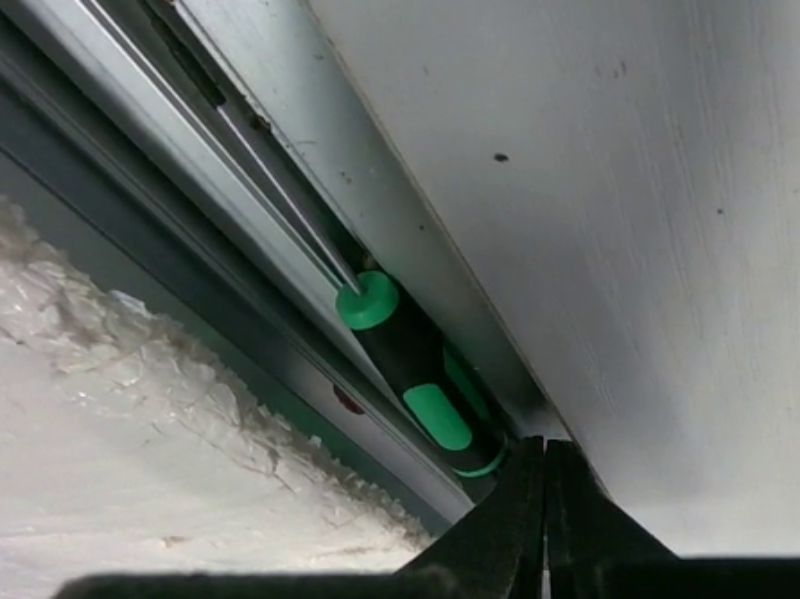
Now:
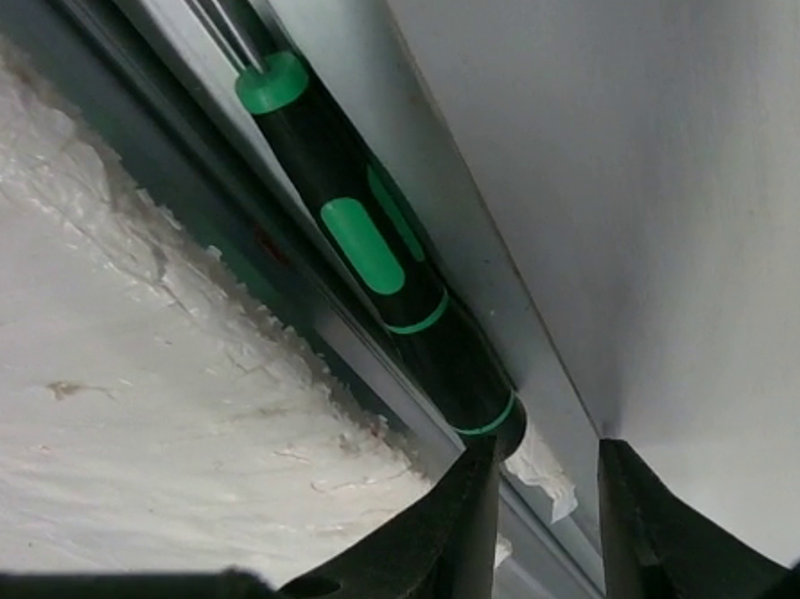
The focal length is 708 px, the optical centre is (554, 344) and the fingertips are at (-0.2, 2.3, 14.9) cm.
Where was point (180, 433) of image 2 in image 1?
[270, 566]
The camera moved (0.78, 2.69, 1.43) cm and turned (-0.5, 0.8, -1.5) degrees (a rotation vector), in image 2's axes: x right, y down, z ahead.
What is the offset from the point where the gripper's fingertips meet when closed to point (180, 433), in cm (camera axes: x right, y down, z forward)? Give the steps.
Same point in image 1: (270, 566)
Lens distortion: small
Without the rotation = (270, 566) rotated by (0.5, -0.8, 1.5) degrees = (254, 553)
Shift in y = 553 - 433 = 120 px
Pixels from centre = 553 - 344 = 209 px
Depth = (focal length * move down - pixels from centre * move ahead) / shift = (708 * 2.69 - 209 * 1.43) / 120 = (1904.52 - 298.87) / 120 = 1605.65 / 120 = 13.4 cm
Right of the camera = (x - centre x) * depth / focal length = (180 - 554) * 13.4 / 708 = -7.1 cm
Down from the camera = (y - centre y) * depth / focal length = (433 - 344) * 13.4 / 708 = 1.7 cm
From the fingertips = (right, down, depth) - fingertips = (-7.1, 1.7, 13.4) - (-0.2, 2.3, 14.9) = (-6.9, -0.6, -1.5) cm
Is that point where the fingertips would close? no
